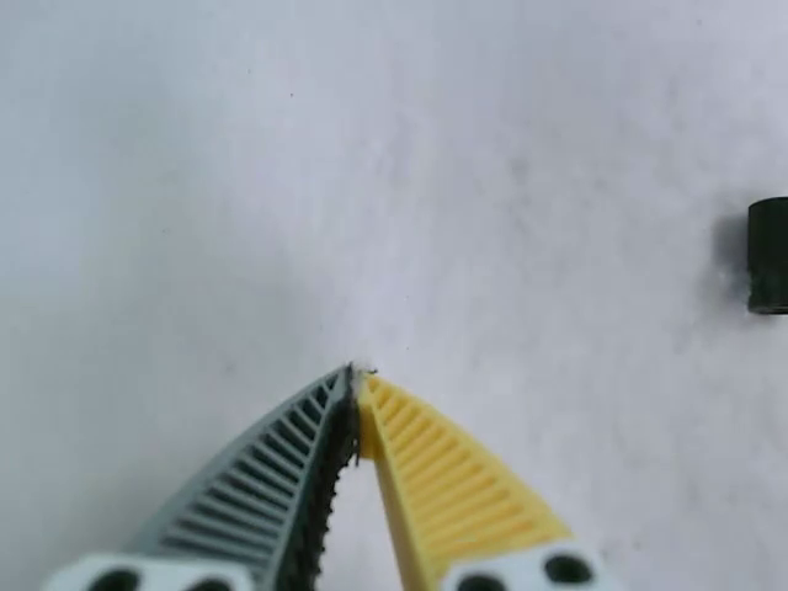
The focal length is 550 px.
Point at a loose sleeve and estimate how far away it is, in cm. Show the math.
Position in the image: (766, 257)
Edge pixels: (767, 200), (767, 314)
Size in pixels = 314 - 200 = 114 px
Real size ~ 3.4 cm
Distance from the camera = focal length * real size / size in pixels = 550 * 3.4 / 114 = 16.4 cm
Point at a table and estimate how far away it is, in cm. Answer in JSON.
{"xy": [248, 185], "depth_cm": 19.8}
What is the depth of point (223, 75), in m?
0.206
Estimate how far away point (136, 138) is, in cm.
20.6
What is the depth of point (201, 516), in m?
0.085
